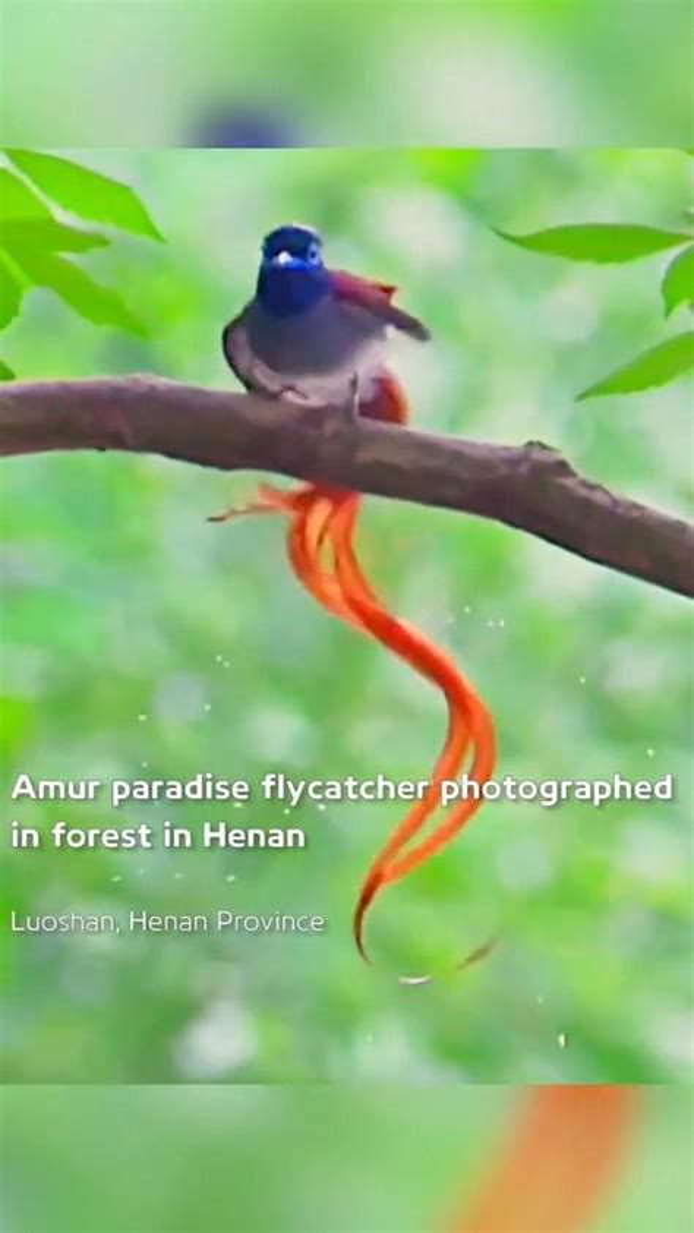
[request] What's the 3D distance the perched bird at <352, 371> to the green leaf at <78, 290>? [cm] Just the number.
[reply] 13.3
